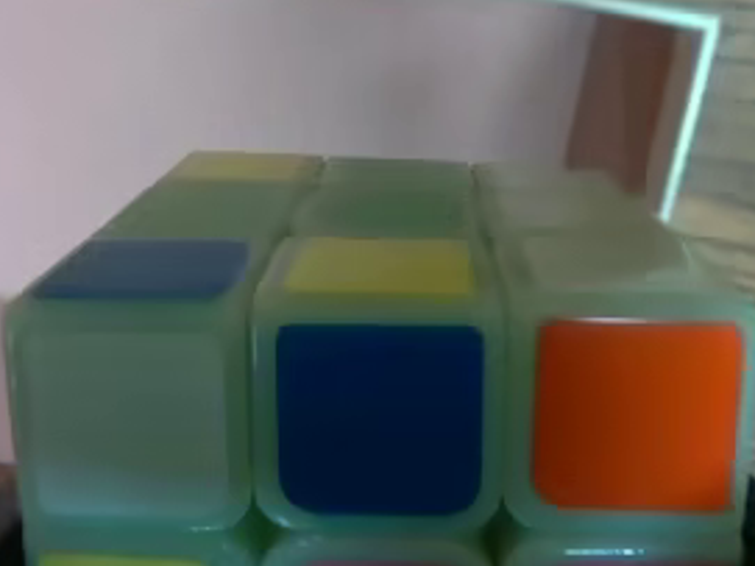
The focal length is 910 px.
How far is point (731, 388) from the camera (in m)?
0.065
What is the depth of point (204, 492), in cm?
6.8
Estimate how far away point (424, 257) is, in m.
0.077
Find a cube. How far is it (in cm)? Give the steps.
Pixel: (374, 308)
Edges: (254, 384), (500, 384)
Size in the image = 500 - 254 = 246 px
Actual size: about 1.8 cm
Depth = focal length * actual size / size in the image = 910 * 1.8 / 246 = 6.7 cm
